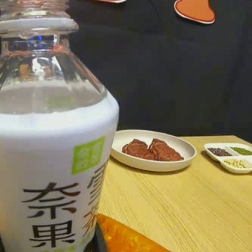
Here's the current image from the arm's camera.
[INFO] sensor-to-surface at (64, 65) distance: 7.9 centimeters
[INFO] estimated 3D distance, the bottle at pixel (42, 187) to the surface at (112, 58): 53.4 centimeters
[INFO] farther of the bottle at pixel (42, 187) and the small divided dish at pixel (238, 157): The small divided dish
